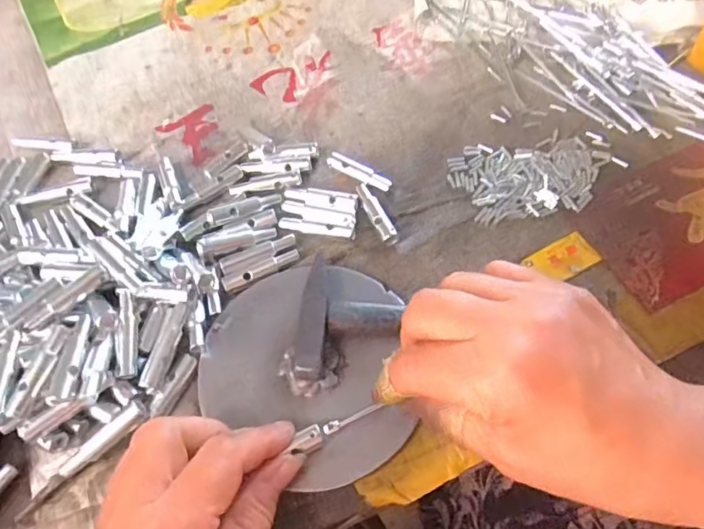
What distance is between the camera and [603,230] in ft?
1.101

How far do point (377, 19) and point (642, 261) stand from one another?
0.299 metres

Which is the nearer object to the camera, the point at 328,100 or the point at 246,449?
the point at 246,449

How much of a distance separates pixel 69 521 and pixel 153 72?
345mm

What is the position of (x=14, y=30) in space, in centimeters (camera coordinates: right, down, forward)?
(-31.0, -21.5, 47.9)

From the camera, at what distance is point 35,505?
0.271m

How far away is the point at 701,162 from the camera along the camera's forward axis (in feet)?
1.177

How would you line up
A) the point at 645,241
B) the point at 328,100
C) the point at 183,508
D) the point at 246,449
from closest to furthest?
the point at 183,508, the point at 246,449, the point at 645,241, the point at 328,100

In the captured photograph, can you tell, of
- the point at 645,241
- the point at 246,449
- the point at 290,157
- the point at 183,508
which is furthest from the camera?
the point at 290,157

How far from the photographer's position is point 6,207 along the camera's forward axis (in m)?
0.370

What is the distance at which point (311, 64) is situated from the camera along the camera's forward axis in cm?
43.4

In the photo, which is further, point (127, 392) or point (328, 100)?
point (328, 100)

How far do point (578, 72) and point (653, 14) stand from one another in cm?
10.4

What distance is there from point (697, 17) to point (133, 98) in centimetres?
46.0

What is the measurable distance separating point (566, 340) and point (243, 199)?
23.0 centimetres

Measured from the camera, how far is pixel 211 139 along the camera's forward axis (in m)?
0.404

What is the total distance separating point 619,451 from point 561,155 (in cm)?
23.1

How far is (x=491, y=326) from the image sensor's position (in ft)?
0.704

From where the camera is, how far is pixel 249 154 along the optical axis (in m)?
0.381

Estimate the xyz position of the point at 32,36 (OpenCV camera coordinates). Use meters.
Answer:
(-0.289, -0.207, 0.473)

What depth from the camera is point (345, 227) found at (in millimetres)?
337

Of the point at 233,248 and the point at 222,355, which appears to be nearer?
the point at 222,355

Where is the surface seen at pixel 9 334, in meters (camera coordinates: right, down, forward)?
(-0.193, 0.040, 0.293)
